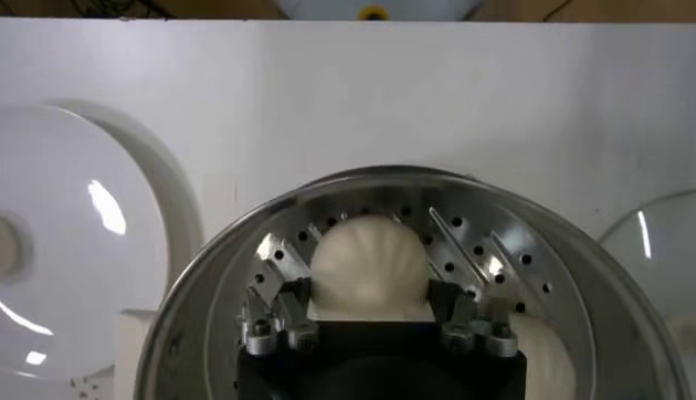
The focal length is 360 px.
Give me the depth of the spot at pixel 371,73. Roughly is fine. Approx. 39 cm
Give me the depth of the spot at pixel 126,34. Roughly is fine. Approx. 40 cm
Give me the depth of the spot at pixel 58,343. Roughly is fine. Approx. 44 cm
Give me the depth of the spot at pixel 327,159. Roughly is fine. Approx. 40 cm
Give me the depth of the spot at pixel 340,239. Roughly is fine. Approx. 23 cm
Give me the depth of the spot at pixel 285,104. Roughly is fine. Approx. 40 cm
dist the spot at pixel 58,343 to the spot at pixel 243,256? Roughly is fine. Approx. 36 cm
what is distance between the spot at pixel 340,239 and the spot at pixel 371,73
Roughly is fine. Approx. 22 cm
